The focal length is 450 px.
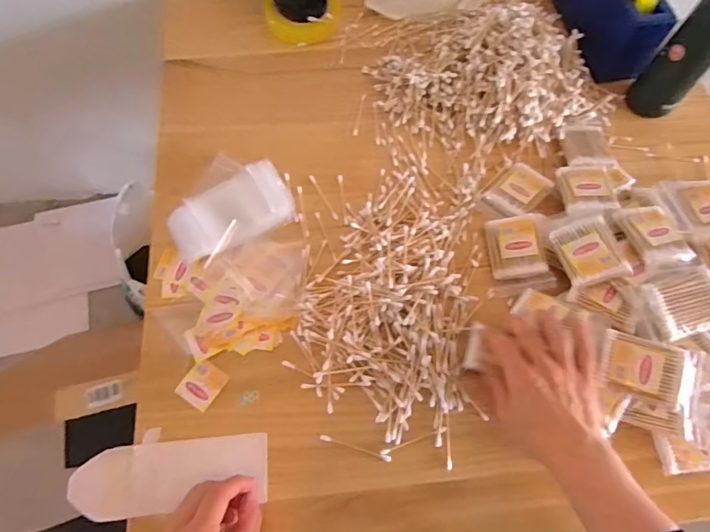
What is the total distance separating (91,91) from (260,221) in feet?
5.256

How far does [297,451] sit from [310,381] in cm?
7.2

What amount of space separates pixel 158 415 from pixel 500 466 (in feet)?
1.185

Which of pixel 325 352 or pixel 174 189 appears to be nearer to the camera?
pixel 325 352

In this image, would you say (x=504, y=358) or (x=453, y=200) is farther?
(x=453, y=200)

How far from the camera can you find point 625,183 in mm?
599

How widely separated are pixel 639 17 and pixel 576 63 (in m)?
0.088

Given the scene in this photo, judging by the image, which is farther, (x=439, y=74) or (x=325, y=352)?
(x=439, y=74)

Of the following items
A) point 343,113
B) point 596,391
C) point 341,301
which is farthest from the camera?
point 343,113

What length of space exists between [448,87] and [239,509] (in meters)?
0.572

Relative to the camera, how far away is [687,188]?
567 millimetres

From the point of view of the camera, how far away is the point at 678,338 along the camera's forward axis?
0.465m

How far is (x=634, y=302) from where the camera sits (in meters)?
0.483

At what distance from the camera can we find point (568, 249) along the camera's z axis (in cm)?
51.8

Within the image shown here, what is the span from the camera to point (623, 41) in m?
0.640

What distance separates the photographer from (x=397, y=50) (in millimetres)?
697

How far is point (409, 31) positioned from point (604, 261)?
1.543 feet

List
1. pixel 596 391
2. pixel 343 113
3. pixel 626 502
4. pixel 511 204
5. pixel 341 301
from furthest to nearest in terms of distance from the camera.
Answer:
pixel 343 113
pixel 511 204
pixel 341 301
pixel 596 391
pixel 626 502

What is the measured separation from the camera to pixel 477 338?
0.505m

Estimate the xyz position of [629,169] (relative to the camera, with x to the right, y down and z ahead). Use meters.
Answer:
(0.380, -0.134, 0.628)

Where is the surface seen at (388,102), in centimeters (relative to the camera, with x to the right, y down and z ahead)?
(4.8, -23.5, 65.1)

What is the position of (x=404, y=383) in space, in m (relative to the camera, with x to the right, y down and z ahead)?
(0.054, 0.127, 0.488)

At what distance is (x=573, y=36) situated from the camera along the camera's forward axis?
0.654 m
